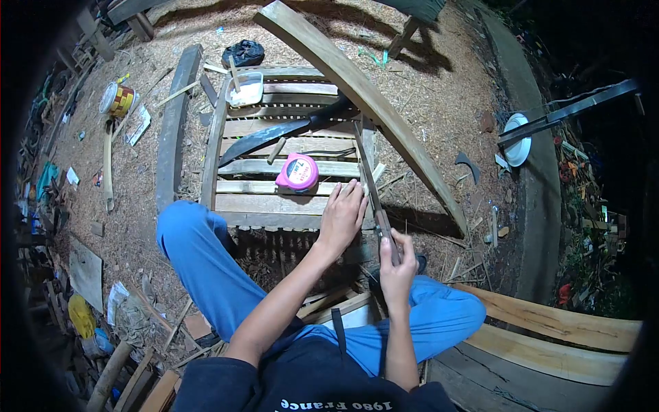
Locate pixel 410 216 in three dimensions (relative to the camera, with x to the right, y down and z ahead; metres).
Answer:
(0.329, 0.020, 0.917)

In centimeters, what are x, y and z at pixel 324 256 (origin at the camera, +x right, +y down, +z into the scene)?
(-2.4, 8.0, 37.7)

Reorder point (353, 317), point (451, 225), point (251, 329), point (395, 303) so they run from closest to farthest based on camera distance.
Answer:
point (251, 329)
point (395, 303)
point (353, 317)
point (451, 225)

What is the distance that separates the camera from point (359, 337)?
46.3 cm

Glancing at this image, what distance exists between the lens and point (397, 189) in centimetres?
92.2

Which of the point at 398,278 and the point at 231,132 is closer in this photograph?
the point at 398,278

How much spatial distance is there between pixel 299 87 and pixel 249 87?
140 millimetres

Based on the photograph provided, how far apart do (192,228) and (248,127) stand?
0.282 m

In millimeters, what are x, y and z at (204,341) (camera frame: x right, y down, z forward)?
(-570, 554, 645)

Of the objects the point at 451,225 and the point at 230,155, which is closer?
the point at 230,155

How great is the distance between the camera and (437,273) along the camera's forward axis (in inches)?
36.30

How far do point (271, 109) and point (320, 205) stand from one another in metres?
0.268

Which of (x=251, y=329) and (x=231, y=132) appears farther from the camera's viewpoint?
(x=231, y=132)

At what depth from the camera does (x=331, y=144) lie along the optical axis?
1.561ft

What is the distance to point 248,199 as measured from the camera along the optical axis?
0.435 meters

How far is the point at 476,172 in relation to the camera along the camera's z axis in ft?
3.425

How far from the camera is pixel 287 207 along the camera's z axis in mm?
449

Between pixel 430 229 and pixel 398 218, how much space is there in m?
0.190

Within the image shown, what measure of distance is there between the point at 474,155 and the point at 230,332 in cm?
138.3

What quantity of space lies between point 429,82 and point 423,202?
77.8 centimetres

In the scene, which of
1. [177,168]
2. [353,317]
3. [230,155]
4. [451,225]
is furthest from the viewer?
[451,225]

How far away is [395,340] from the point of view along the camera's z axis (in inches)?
13.47

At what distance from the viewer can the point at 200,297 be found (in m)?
0.296
